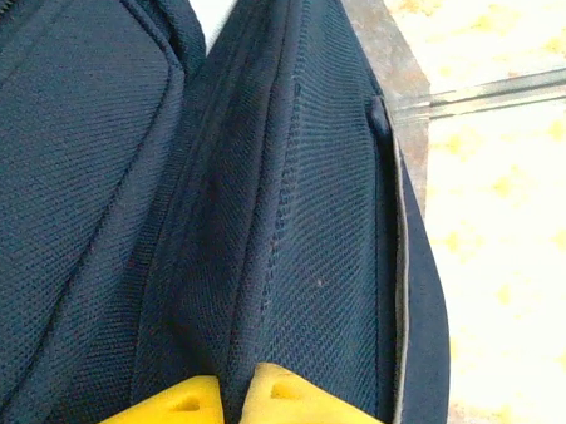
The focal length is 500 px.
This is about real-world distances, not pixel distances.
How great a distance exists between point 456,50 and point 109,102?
61.4 cm

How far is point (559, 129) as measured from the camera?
0.663m

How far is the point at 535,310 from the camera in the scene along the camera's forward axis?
610 mm

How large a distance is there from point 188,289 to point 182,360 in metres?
0.016

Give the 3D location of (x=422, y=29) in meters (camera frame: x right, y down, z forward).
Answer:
(0.166, -0.220, 0.612)

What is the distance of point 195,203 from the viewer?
128mm

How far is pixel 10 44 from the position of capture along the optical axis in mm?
98

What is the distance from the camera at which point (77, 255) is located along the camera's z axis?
104 millimetres

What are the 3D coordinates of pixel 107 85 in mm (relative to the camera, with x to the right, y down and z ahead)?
(-43, -31, 116)

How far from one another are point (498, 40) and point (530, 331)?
34.9 centimetres

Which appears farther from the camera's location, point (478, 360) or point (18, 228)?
point (478, 360)

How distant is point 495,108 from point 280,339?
686 millimetres

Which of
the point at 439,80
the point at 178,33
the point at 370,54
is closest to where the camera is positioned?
the point at 178,33

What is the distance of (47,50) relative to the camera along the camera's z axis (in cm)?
10.4

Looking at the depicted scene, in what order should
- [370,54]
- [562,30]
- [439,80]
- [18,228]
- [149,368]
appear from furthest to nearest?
[439,80]
[562,30]
[370,54]
[149,368]
[18,228]

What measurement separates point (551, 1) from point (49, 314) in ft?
2.023

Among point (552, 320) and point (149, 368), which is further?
point (552, 320)

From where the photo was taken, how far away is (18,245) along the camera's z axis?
0.092 metres

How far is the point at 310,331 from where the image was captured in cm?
11.7

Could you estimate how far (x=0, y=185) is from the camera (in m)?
0.091

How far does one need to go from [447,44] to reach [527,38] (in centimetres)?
8.8

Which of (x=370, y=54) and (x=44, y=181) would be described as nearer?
(x=44, y=181)

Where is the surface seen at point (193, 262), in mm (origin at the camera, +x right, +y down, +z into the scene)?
(-21, 12, 116)
